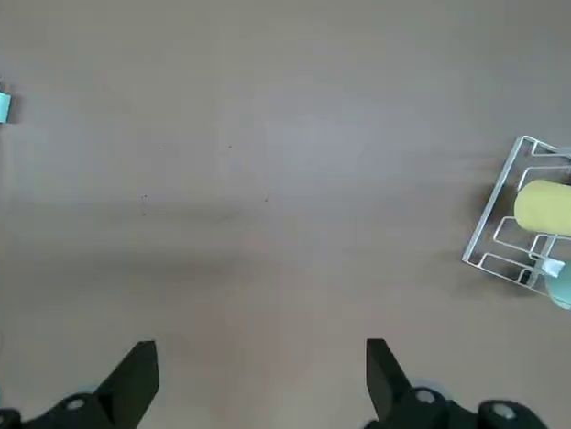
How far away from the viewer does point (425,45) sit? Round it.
56 centimeters.
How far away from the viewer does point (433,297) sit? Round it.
61 centimeters.
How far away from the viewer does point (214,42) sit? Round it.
54 centimeters.
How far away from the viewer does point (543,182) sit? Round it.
50 centimeters.
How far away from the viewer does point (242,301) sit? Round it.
59 centimeters.
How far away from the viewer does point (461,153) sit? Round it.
58 centimeters.
